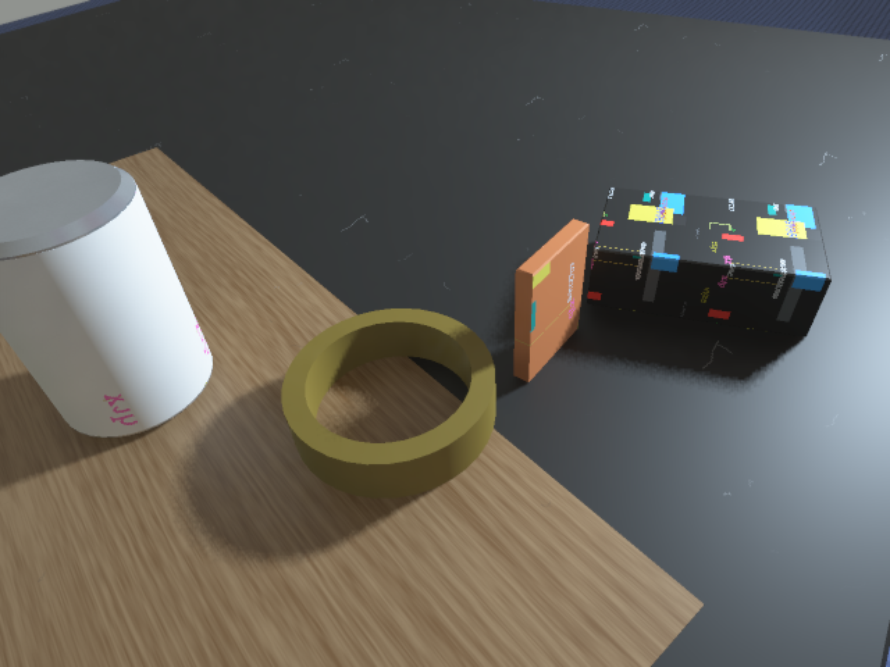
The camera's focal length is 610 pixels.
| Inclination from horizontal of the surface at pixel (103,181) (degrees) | 0 |
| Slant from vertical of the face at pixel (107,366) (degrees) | 0 |
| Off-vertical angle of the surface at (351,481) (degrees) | 0 |
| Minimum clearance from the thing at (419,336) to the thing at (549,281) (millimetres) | 14 |
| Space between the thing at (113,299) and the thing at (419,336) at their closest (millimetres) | 50 |
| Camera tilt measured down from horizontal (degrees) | 42 |
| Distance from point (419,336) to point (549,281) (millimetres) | 74 |
